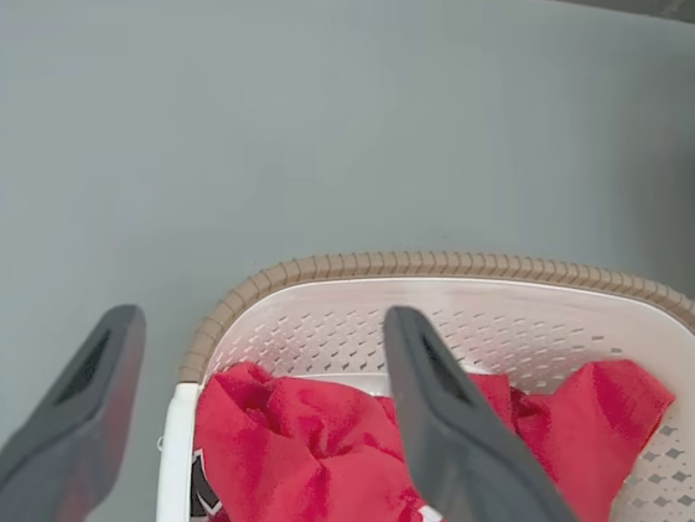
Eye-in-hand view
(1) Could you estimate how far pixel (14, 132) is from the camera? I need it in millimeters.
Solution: 377 mm or so.
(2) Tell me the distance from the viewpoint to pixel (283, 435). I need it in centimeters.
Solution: It's roughly 27.9 cm from the lens.
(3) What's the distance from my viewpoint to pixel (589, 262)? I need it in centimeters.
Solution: It's 51.1 cm away.
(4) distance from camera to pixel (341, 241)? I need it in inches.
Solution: 17.2 in or so.
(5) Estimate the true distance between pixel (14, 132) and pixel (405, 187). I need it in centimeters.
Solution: roughly 28.4 cm
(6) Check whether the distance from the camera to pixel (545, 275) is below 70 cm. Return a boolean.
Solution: True
